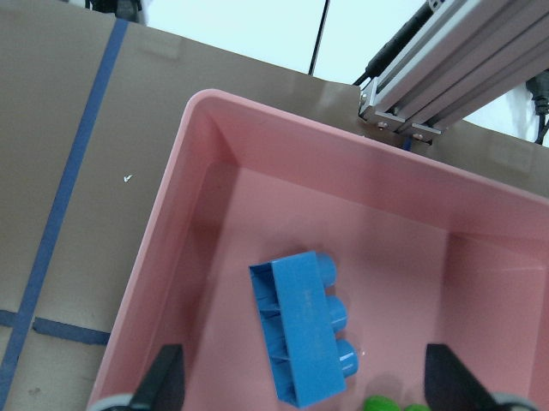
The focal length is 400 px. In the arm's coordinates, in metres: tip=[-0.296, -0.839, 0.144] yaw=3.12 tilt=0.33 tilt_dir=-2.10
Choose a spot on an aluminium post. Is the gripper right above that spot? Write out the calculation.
Aluminium post: pixel (446, 69)
Going straight down, the gripper lands at: (266, 318)
Gap right in the picture: about 0.103 m
Gap up in the picture: about 0.152 m
Picture right, in the arm's axes = (cos(yaw), sin(yaw)) = (cos(3.12), sin(3.12)) = (-1.000, 0.022)
Picture up, in the arm's axes = (-sin(yaw), cos(yaw)) = (-0.022, -1.000)
Move = gap right * picture right + gap up * picture up = 0.103 * (-1.000, 0.022) + 0.152 * (-0.022, -1.000) = (-0.106, -0.150) m
New position = tip + move = (-0.296, -0.839) + (-0.106, -0.150) = (-0.402, -0.989) m
Length of the move = sqrt((-0.106)^2 + (-0.150)^2) = 0.184 m
Lined up (within 0.02 m)? 0.184 >= 0.02, so no
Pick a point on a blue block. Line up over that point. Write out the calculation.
Blue block: pixel (304, 334)
Going straight down, the gripper lands at: (266, 318)
Gap right in the picture: about 0.024 m
Gap up in the picture: about -0.009 m
Picture right, in the arm's axes = (cos(yaw), sin(yaw)) = (cos(3.12), sin(3.12)) = (-1.000, 0.022)
Picture up, in the arm's axes = (-sin(yaw), cos(yaw)) = (-0.022, -1.000)
Move = gap right * picture right + gap up * picture up = 0.024 * (-1.000, 0.022) + (-0.009) * (-0.022, -1.000) = (-0.024, 0.010) m
New position = tip + move = (-0.296, -0.839) + (-0.024, 0.010) = (-0.320, -0.829) m
Length of the move = sqrt((-0.024)^2 + 0.010^2) = 0.026 m
Lined up already (within 0.02 m)? 0.026 >= 0.02, so no
